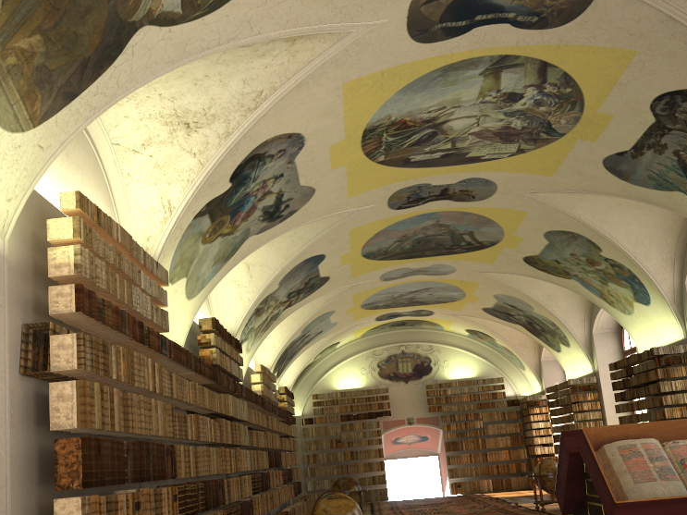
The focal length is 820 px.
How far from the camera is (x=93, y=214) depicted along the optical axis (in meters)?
8.64

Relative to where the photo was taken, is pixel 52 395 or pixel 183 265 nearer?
pixel 52 395

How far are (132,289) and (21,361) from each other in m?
2.26

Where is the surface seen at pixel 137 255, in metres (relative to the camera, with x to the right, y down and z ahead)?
(-2.61, -0.02, 10.27)

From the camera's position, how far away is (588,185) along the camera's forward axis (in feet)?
56.3

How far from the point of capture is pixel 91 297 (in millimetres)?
8283

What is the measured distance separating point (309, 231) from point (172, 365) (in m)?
6.79

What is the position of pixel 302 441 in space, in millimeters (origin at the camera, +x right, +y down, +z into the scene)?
(-1822, 8239, 36378)

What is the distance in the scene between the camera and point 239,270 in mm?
19153

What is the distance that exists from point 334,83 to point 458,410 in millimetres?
26193

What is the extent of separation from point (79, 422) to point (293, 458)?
80.0 feet

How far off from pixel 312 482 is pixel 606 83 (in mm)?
25969

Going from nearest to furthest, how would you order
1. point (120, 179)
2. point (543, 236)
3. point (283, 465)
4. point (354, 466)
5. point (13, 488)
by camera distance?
point (13, 488)
point (120, 179)
point (543, 236)
point (283, 465)
point (354, 466)

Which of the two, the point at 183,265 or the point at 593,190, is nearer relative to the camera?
the point at 183,265

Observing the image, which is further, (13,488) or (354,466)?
(354,466)

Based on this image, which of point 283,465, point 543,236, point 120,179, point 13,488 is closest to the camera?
point 13,488

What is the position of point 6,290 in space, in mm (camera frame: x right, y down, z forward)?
(-3134, 308, 7481)

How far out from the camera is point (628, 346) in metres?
26.7

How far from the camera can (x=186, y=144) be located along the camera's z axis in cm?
1159

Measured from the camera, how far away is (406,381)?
1457 inches

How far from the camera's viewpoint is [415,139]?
1507 cm

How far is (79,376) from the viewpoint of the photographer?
8370mm

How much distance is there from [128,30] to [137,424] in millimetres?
4454
